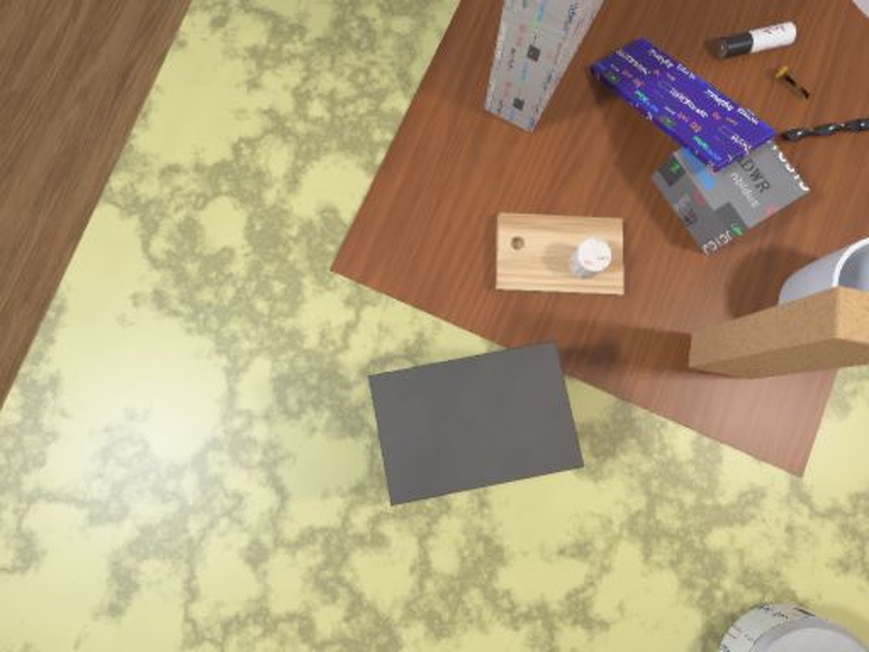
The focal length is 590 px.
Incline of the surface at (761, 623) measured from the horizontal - 89°
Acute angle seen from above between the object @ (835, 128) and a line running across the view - 10°
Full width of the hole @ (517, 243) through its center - 0.9 cm
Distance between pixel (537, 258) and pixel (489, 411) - 12.2 cm
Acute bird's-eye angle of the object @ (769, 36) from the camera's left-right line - 14°
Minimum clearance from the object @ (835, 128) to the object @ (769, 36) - 6.1 cm
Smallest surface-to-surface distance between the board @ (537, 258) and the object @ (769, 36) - 14.1 cm
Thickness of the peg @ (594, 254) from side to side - 2.1 cm
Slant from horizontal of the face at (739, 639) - 90°
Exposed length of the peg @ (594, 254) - 2.1 cm
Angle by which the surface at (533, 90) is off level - 89°
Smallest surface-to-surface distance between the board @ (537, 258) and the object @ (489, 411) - 4.0 cm
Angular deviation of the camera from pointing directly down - 9°
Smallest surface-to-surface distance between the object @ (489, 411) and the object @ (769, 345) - 9.7 cm
